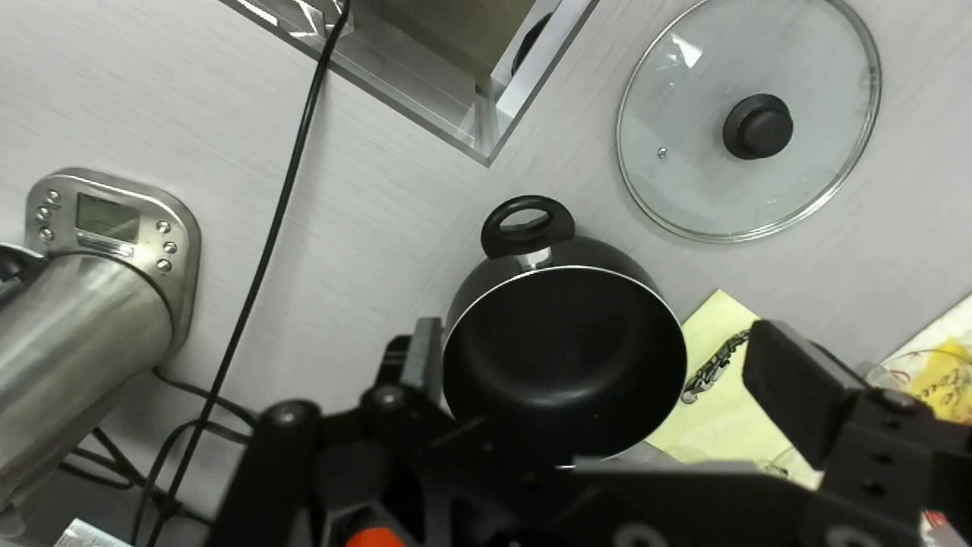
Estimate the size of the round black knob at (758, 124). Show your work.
True size ≈ 5.7 cm
Edge pixels: (758, 94), (758, 158)
Size in the image = 158 − 94 = 64 px
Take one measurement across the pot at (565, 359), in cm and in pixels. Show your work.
True size ≈ 24.9 cm
Edge pixels: (460, 287), (679, 395)
Size in the image = √((679 − 460)² + (395 − 287)²) = 244 px
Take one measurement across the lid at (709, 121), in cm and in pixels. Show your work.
True size ≈ 25.1 cm
Edge pixels: (619, 121), (874, 121)
Size in the image = 874 − 619 = 255 px
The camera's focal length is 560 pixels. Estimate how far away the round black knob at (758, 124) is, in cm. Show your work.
Distance from the camera = focal length × true size / size in the image = 560 × 5.7 / 64 = 49.9 cm
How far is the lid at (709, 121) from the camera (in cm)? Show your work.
Distance from the camera = focal length × true size / size in the image = 560 × 25.1 / 255 = 55.1 cm
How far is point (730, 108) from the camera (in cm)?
54.1
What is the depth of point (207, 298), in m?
0.641
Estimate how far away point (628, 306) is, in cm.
61.3
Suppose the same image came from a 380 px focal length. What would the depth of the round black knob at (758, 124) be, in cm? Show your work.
Distance from the camera = focal length × true size / size in the image = 380 × 5.7 / 64 = 33.8 cm
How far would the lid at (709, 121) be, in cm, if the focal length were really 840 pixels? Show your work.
Distance from the camera = focal length × true size / size in the image = 840 × 25.1 / 255 = 82.7 cm
